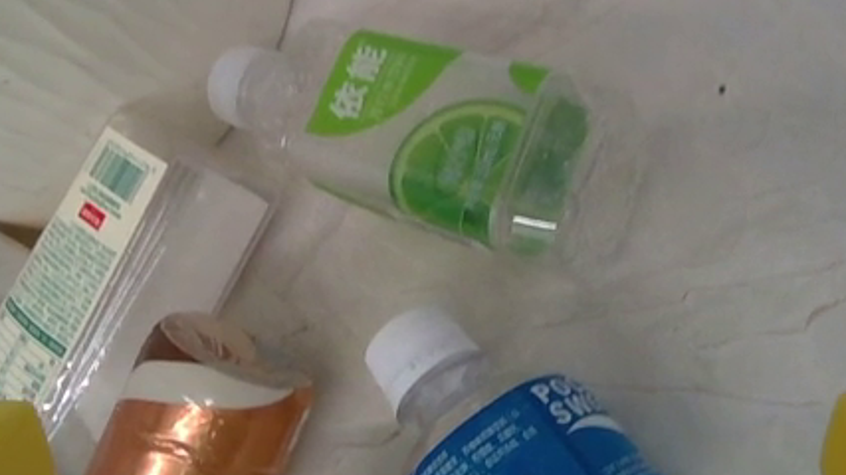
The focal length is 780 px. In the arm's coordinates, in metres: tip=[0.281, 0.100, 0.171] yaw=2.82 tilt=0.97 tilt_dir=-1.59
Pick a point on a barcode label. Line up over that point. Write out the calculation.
Barcode label: at (115, 171)
Where the gripper would land: (616, 473)
Gap right in the picture ≈ -0.155 m
Gap up in the picture ≈ 0.099 m
Picture right, in the arm's axes = (cos(yaw), sin(yaw)) = (cos(2.82), sin(2.82)) = (-0.949, 0.316)
Picture up, in the arm's axes = (-sin(yaw), cos(yaw)) = (-0.316, -0.949)
Move = gap right · picture right + gap up · picture up = -0.155 · (-0.949, 0.316) + 0.099 · (-0.316, -0.949) = (0.116, -0.143) m
Target = tip + move = (0.281, 0.100) + (0.116, -0.143) = (0.397, -0.043) m
Length of the move = √(0.116² + (-0.143)²) = 0.184 m
Lined up already (within 0.02 m)? 0.184 ≥ 0.02, so no
